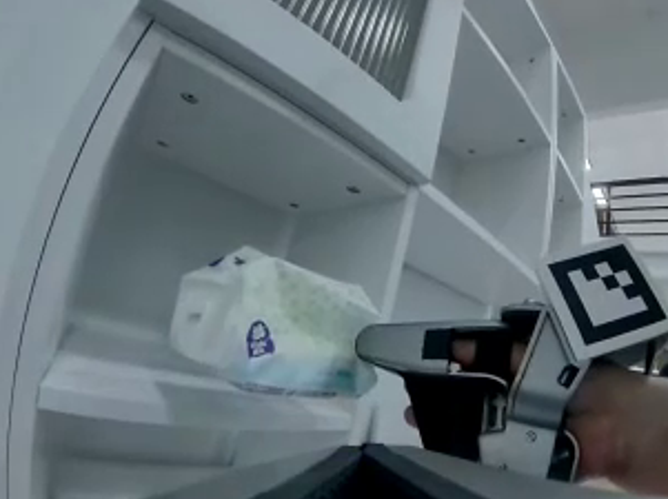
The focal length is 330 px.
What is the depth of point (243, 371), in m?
0.192
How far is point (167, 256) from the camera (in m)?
0.397
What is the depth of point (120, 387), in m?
0.197
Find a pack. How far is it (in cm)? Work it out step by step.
Position in the image: (269, 322)
Opposite edges: (254, 390), (300, 267)
Span in the image = √((300 − 254)² + (390 − 267)²) = 131 px
Physical span ≈ 8.2 cm
Depth = focal length × physical span / span in the image = 330 × 8.2 / 131 = 20.7 cm
